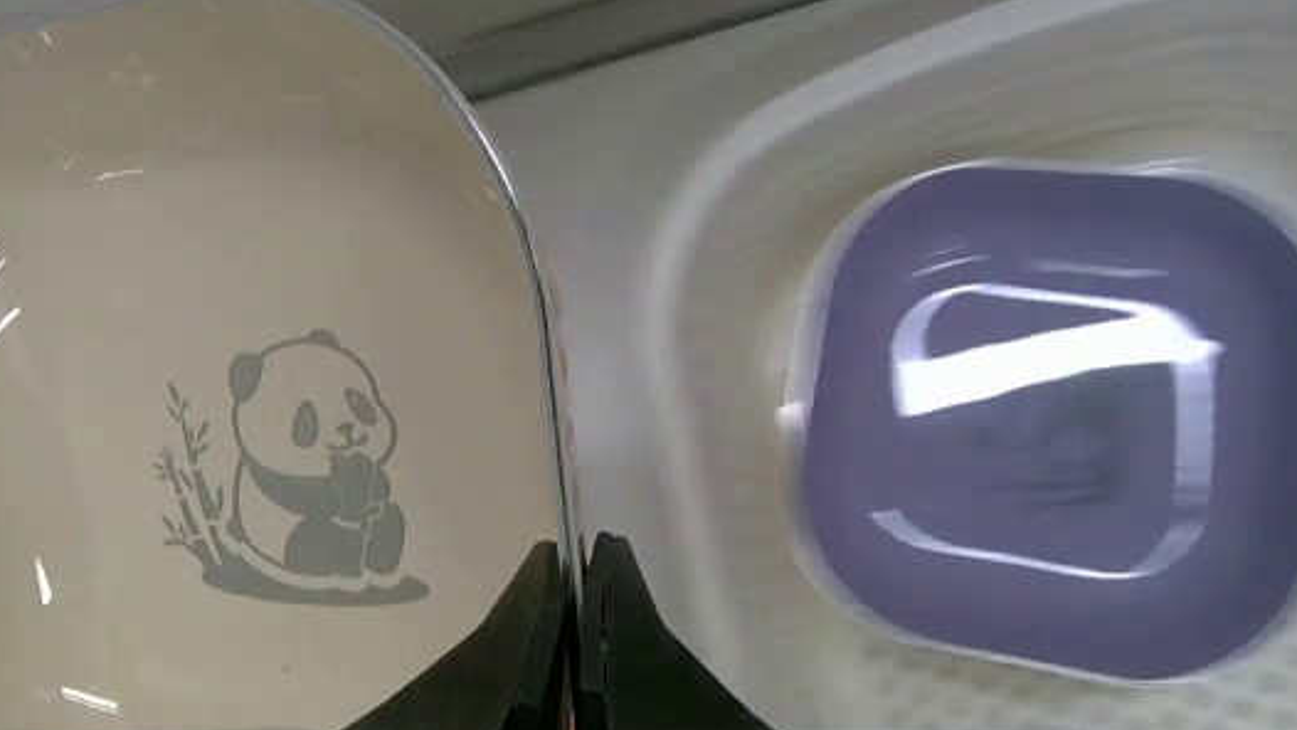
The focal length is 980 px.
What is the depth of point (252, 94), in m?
0.171
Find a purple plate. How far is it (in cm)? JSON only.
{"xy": [1063, 452], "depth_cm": 30.8}
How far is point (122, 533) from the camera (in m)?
0.192
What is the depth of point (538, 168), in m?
0.398
